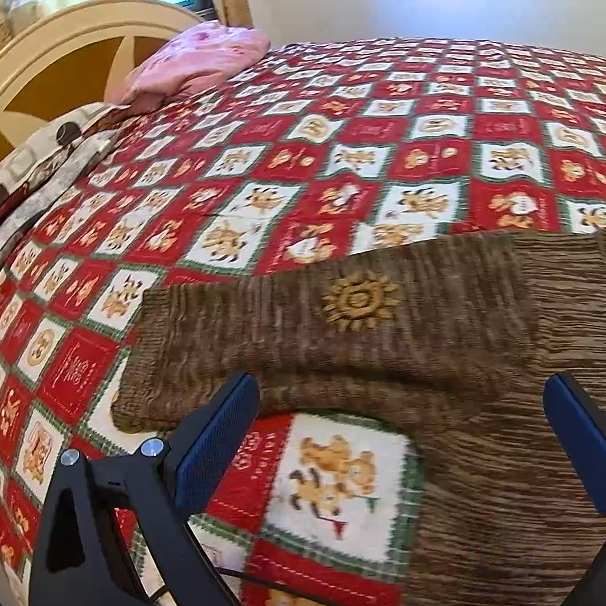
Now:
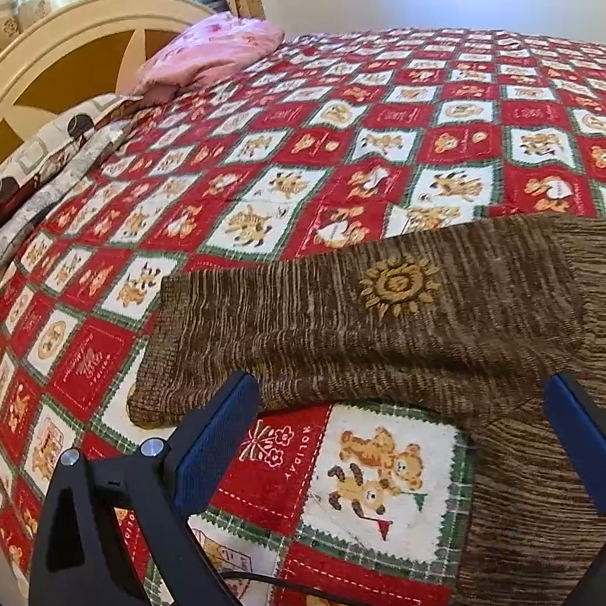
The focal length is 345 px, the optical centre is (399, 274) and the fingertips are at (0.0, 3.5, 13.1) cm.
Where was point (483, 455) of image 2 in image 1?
[430, 464]
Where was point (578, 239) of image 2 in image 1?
[538, 255]
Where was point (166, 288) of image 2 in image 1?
[147, 300]
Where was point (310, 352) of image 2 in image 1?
[275, 364]
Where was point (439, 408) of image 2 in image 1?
[390, 419]
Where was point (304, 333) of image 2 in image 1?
[271, 346]
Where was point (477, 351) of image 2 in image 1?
[427, 366]
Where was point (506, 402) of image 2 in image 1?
[453, 415]
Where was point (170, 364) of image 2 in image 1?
[150, 373]
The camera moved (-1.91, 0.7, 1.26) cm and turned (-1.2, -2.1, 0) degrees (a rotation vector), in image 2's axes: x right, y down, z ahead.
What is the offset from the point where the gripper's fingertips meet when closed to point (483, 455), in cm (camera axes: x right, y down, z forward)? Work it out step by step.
Same point in image 1: (430, 464)
Lens distortion: too large to triangulate
Depth ~ 15.1 cm
Right of the camera ~ 4.2 cm
Down from the camera ~ 9.0 cm
From the fingertips = (right, down, depth) - fingertips = (4.2, 9.0, 15.1) - (0.0, 3.5, 13.1) = (4.2, 5.5, 2.0) cm
Between the fingers? no
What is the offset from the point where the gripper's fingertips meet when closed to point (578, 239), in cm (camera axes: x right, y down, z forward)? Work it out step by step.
Same point in image 1: (538, 255)
Lens distortion: too large to triangulate
Depth ~ 24.2 cm
Right of the camera ~ 13.9 cm
Down from the camera ~ -2.8 cm
From the fingertips = (right, down, depth) - fingertips = (13.9, -2.8, 24.2) - (0.0, 3.5, 13.1) = (13.9, -6.3, 11.1) cm
Between the fingers? no
